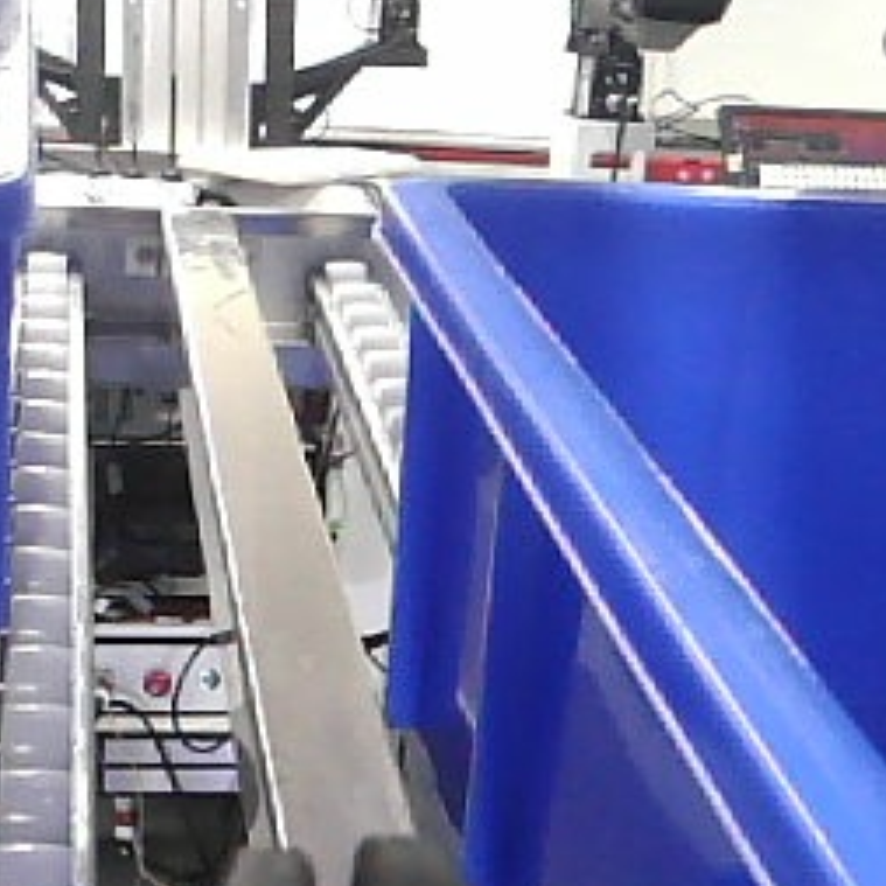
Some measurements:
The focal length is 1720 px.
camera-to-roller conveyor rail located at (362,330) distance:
92 cm
